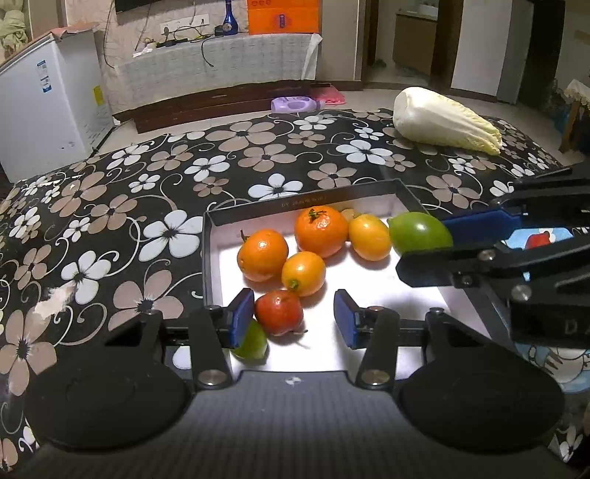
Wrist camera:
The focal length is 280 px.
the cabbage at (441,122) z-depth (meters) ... 0.336
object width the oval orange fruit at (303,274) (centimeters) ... 3.0
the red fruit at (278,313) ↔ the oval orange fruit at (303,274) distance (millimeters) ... 32
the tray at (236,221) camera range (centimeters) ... 22.2
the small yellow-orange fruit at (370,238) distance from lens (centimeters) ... 20.3
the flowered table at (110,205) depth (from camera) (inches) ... 11.3
